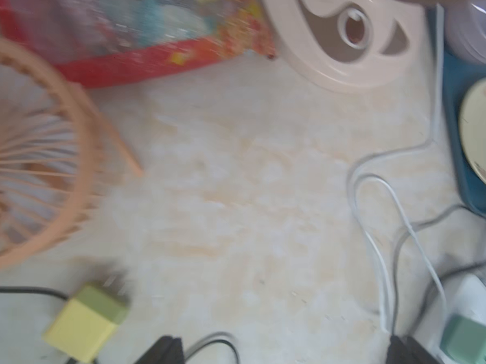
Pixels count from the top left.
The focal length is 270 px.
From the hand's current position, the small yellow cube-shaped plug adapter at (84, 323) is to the left.
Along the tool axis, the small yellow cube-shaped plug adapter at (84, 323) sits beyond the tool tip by 74 mm.
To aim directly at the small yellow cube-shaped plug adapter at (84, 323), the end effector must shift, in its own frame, down.
